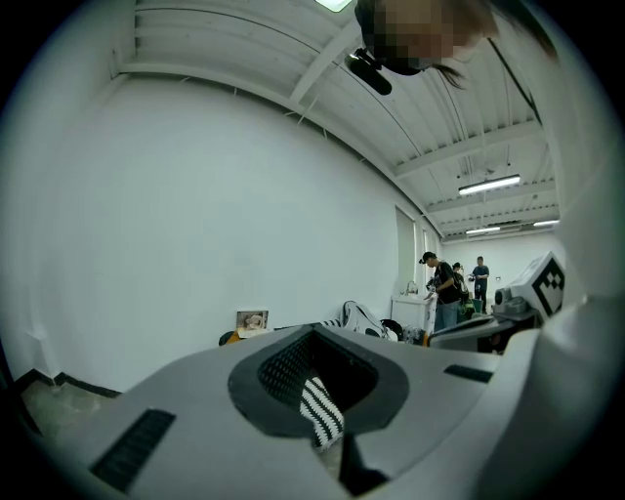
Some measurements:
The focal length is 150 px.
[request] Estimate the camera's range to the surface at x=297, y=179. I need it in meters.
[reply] That's 1.247 meters.
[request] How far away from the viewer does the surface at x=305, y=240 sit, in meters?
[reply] The surface at x=305, y=240 sits about 1.219 meters away.
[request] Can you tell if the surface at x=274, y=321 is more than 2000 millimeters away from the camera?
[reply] no
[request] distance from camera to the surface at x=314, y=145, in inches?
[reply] I'd estimate 56.2 inches.
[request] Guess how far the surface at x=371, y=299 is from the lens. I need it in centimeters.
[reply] It's roughly 163.0 centimeters from the lens.
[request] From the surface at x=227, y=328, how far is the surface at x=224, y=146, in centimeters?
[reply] About 132.5 centimeters, straight-line.
